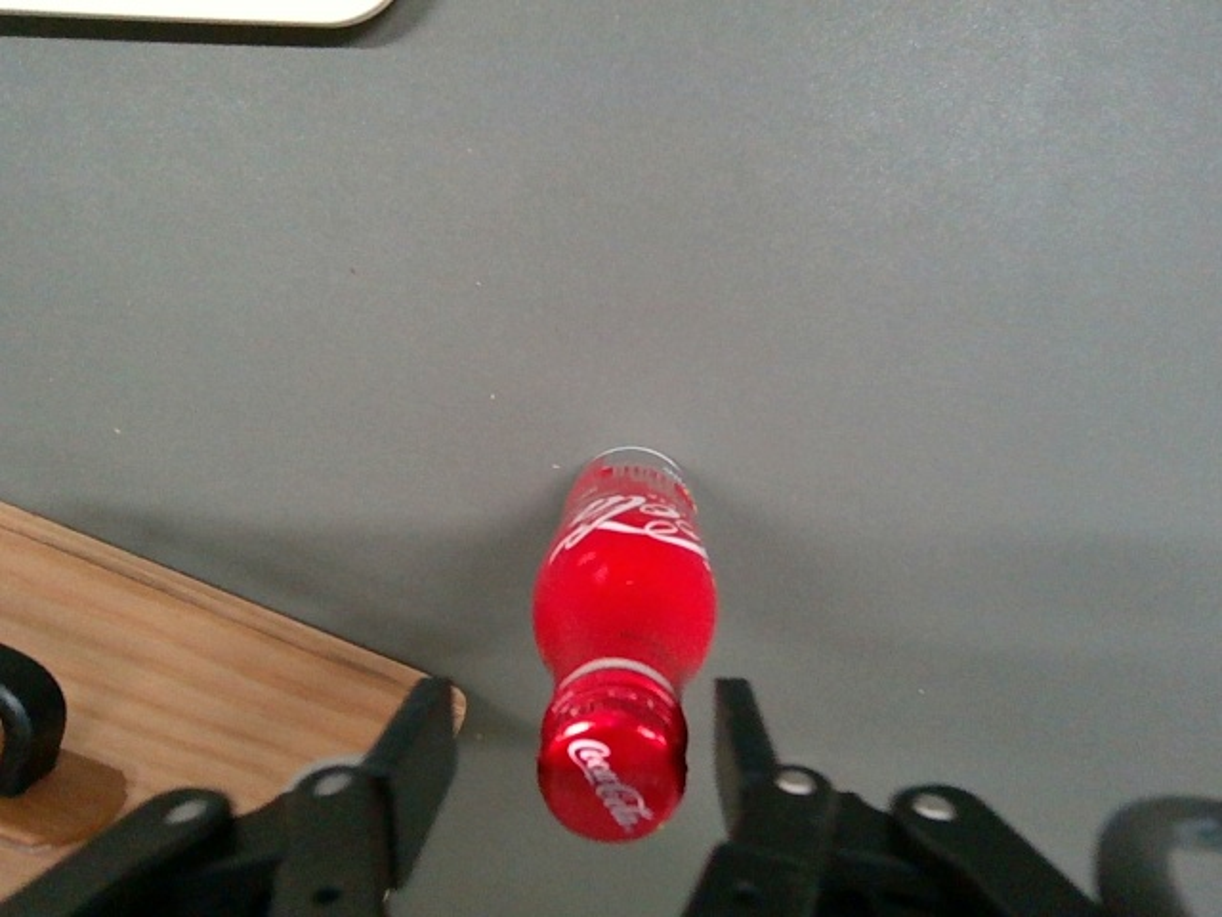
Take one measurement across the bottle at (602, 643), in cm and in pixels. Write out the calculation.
Physical size: about 4.3 cm
Endpoints: (537, 643), (709, 643)
Apparent size = 709 - 537 = 172 px
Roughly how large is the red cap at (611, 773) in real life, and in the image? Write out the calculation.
Physical size: about 3.0 cm
Endpoints: (608, 841), (616, 669)
Apparent size = sqrt((616 - 608)^2 + (841 - 669)^2) = 172 px
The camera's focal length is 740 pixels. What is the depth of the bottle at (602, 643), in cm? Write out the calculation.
Distance = focal length * physical size / apparent size = 740 * 4.3 / 172 = 18.5 cm
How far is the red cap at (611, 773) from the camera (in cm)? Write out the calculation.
Distance = focal length * physical size / apparent size = 740 * 3.0 / 172 = 12.9 cm
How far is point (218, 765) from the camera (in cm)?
22.6
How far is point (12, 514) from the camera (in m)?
0.31
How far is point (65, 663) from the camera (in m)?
0.24
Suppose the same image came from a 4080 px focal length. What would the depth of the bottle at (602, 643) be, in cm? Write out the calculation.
Distance = focal length * physical size / apparent size = 4080 * 4.3 / 172 = 102.0 cm
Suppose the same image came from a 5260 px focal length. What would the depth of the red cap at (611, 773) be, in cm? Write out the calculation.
Distance = focal length * physical size / apparent size = 5260 * 3.0 / 172 = 91.7 cm
